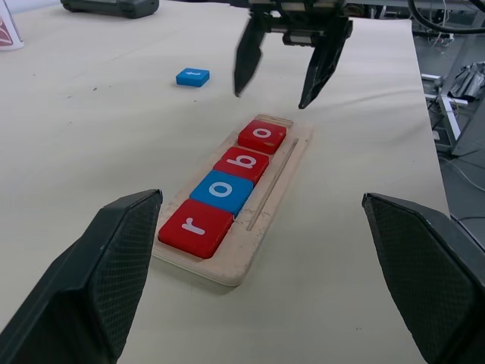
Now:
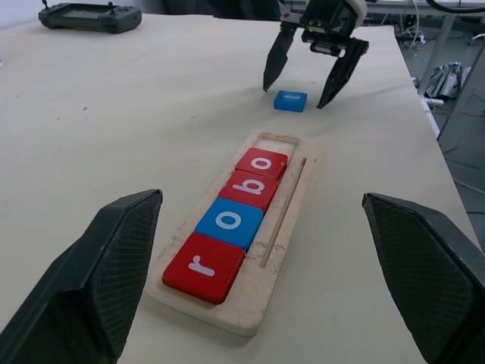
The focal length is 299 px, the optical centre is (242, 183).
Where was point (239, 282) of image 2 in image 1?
[227, 241]
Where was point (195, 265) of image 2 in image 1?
[187, 226]
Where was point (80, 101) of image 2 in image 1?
[96, 80]
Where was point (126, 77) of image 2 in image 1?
[140, 60]
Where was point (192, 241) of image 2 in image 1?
[187, 205]
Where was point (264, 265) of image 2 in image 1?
[250, 229]
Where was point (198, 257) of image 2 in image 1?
[190, 219]
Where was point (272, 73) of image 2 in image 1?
moved
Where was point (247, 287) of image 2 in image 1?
[233, 246]
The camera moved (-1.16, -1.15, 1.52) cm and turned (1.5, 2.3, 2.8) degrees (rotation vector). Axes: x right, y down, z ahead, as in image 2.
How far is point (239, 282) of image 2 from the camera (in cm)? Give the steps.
Same point in image 1: (227, 241)
Lens distortion: small
Without the rotation = (227, 241) rotated by (-1.5, -2.3, -2.8) degrees = (218, 250)
Shift in y = 250 - 282 = -32 px
Pixels from centre = 250 - 183 = 67 px
Depth = (focal length * move down - pixels from centre * move ahead) / shift = (299 * (-1.15) - 67 * 1.52) / (-32) = (-343.85 - 101.84) / (-32) = -445.69 / (-32) = 13.9 cm
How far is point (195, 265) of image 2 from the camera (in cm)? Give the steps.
Same point in image 1: (187, 226)
Lens distortion: small
Without the rotation = (187, 226) rotated by (-1.5, -2.3, -2.8) degrees = (177, 237)
Shift in y = 237 - 265 = -28 px
Pixels from centre = 237 - 183 = 54 px
Depth = (focal length * move down - pixels from centre * move ahead) / shift = (299 * (-1.15) - 54 * 1.52) / (-28) = (-343.85 - 82.08) / (-28) = -425.93 / (-28) = 15.2 cm
